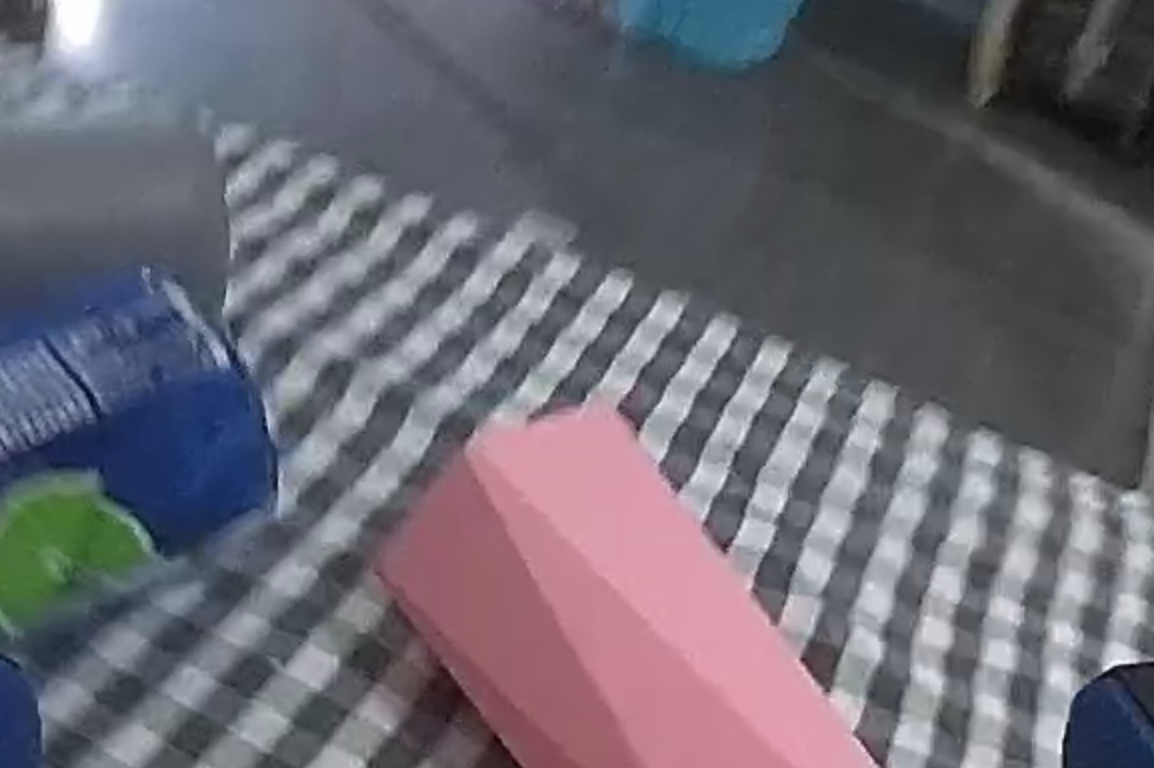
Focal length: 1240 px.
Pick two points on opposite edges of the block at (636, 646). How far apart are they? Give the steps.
True span: about 5.8 cm
Opposite edges: (504, 747), (736, 570)
Span in pixels = sqrt((736 - 504)^2 + (747 - 570)^2) = 292 px
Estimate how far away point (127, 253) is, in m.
0.30
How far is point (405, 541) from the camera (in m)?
0.25
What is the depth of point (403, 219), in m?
0.42
